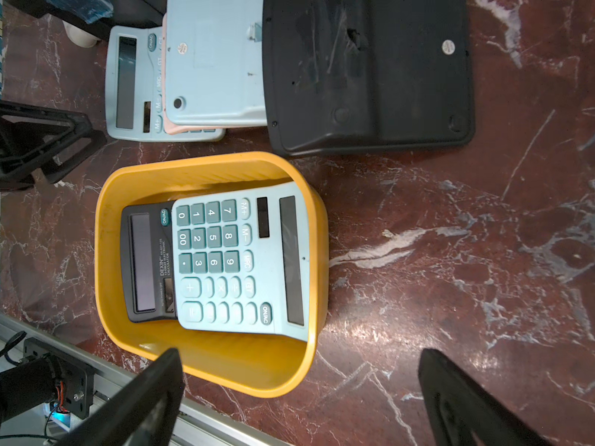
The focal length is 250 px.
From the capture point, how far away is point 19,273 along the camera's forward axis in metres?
0.487

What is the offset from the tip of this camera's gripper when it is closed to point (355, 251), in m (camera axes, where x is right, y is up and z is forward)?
(0.049, 0.026, 0.120)

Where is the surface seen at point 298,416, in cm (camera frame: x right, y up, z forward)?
(0.1, -17.2, 24.1)

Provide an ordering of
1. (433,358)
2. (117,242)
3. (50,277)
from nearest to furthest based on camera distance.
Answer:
(433,358) → (117,242) → (50,277)

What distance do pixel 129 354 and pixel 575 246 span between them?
18.65 inches

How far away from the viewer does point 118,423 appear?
6.4 centimetres

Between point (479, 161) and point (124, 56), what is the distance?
37.7 centimetres

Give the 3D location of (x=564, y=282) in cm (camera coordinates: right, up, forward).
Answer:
(17.3, -3.6, 16.1)

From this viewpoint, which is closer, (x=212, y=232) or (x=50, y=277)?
(x=212, y=232)

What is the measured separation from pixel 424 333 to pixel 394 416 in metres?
0.070

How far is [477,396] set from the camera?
0.229 ft

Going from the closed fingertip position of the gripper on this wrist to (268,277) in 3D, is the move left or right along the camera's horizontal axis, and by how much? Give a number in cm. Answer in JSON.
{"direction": "left", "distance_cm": 2.6}

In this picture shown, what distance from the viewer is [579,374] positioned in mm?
159

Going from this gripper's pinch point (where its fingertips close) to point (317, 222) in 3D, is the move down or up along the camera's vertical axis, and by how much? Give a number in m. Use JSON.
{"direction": "up", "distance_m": 0.050}

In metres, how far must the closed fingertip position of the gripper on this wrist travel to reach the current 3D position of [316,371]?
0.159

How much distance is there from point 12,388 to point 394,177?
0.561 m

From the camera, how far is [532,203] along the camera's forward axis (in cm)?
16.7

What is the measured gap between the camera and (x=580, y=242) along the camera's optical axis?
158mm

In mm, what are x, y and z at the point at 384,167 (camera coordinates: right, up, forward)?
(72, 43, 206)

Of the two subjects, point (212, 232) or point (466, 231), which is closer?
point (466, 231)

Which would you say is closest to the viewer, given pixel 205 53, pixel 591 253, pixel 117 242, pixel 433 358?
pixel 433 358

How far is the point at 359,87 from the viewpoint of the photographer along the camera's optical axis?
15.5 cm

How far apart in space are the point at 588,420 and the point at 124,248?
0.396m

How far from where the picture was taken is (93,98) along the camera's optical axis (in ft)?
1.237

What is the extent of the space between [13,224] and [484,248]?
763mm

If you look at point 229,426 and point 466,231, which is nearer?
point 466,231

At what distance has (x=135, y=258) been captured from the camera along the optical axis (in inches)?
10.71
